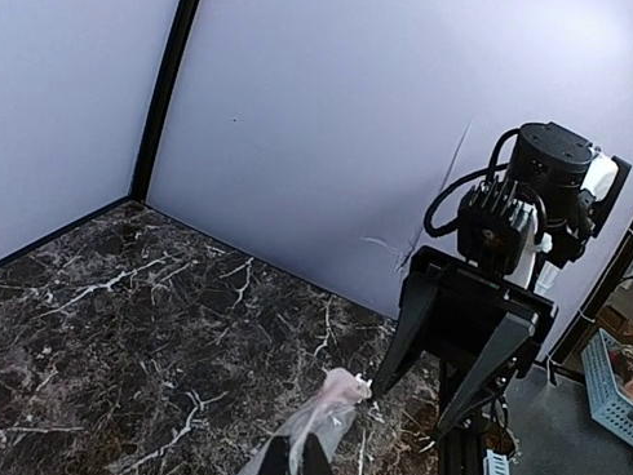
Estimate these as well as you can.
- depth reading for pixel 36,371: 44.1 cm.
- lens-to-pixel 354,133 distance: 82.2 cm.
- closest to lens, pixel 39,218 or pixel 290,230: Pixel 39,218.
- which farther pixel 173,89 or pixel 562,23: Pixel 173,89.
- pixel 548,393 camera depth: 80.2 cm.
